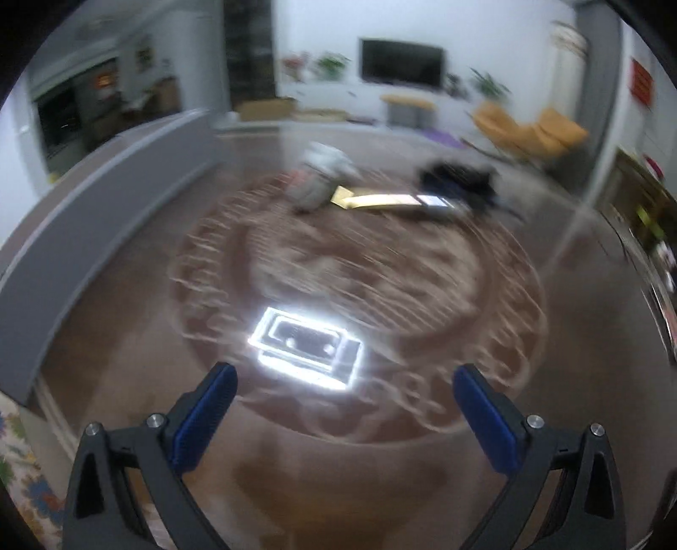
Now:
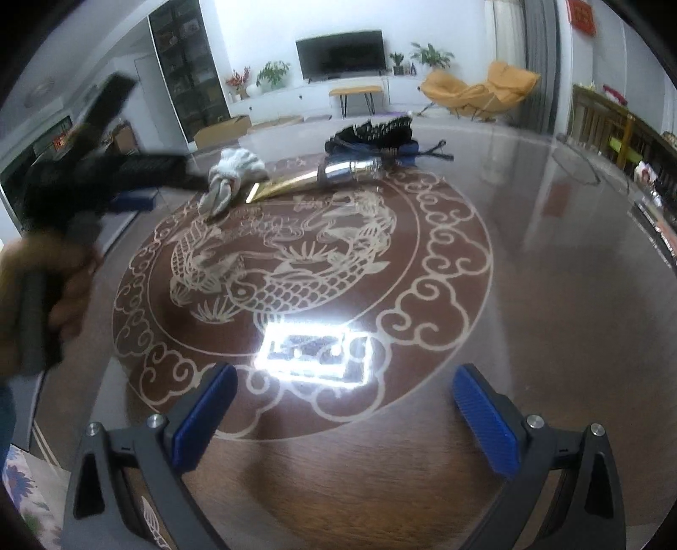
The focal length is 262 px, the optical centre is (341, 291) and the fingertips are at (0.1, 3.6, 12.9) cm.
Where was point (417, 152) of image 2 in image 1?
[497, 206]
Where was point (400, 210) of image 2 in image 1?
[478, 256]
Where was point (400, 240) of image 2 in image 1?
[481, 286]
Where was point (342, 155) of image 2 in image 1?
[435, 188]
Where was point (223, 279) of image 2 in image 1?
[317, 280]
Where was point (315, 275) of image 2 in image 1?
[414, 300]
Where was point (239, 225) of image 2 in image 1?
[332, 228]
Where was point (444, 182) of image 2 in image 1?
[514, 240]
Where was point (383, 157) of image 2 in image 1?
[471, 202]
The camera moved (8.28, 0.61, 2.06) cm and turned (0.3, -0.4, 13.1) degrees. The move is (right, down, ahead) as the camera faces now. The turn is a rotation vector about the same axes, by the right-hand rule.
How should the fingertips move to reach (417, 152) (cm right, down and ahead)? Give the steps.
Match in image 1: (497, 206)
Lens distortion: too large to triangulate
Estimated depth ≈ 27.0 cm
Right of the camera ≈ 9.1 cm
Down from the camera ≈ -16.5 cm
Offset = (right, down, depth) - fingertips = (9.1, -16.5, 27.0) - (0.1, 3.6, 12.9) = (9.0, -20.1, 14.1) cm
Would the fingertips close on that exact spot? no
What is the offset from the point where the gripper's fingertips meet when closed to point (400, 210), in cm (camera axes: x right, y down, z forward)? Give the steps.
Match in image 1: (478, 256)
Lens distortion: too large to triangulate
Estimated depth ≈ 22.6 cm
Right of the camera ≈ 5.4 cm
Down from the camera ≈ -7.4 cm
Offset = (right, down, depth) - fingertips = (5.4, -7.4, 22.6) - (0.1, 3.6, 12.9) = (5.3, -11.0, 9.7) cm
Would the fingertips close on that exact spot? no
